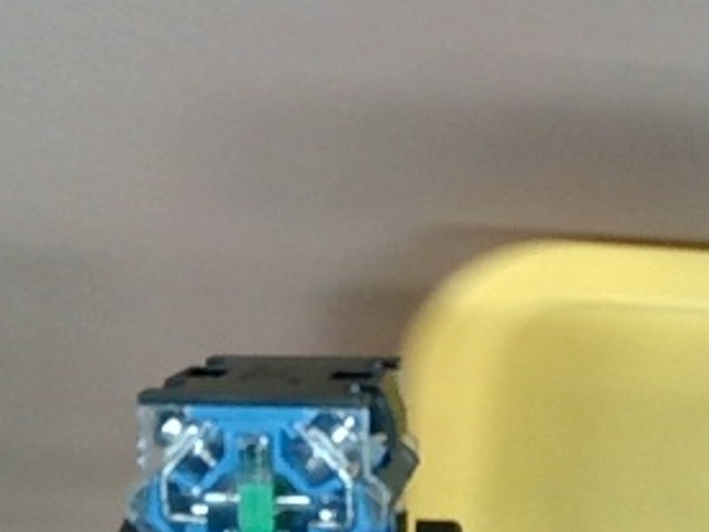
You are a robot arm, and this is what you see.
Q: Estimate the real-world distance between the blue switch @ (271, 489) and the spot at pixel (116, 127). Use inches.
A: 5.8 in
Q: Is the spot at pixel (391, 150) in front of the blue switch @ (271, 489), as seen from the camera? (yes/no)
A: no
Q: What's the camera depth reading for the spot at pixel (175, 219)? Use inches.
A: 10.3 in
